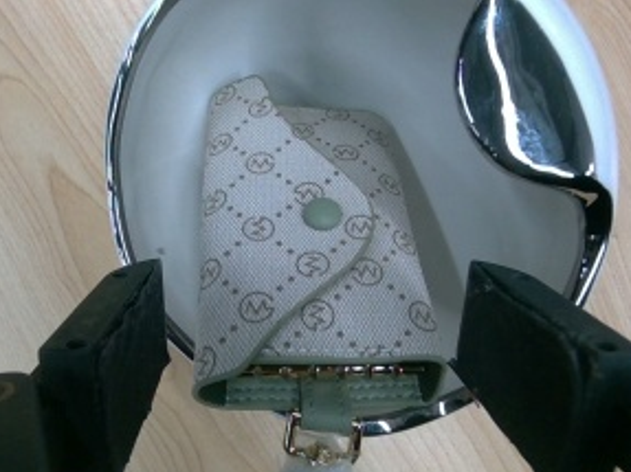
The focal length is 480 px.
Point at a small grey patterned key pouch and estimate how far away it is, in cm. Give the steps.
Pixel: (315, 301)
Edge pixels: (202, 249), (419, 259)
Apparent size = √((419 − 202)² + (259 − 249)²) = 217 px
Real size ≈ 5.9 cm
Depth = focal length × real size / apparent size = 480 × 5.9 / 217 = 13.1 cm
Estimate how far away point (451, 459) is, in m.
0.22
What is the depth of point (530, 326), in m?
0.07
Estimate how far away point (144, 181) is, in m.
0.14
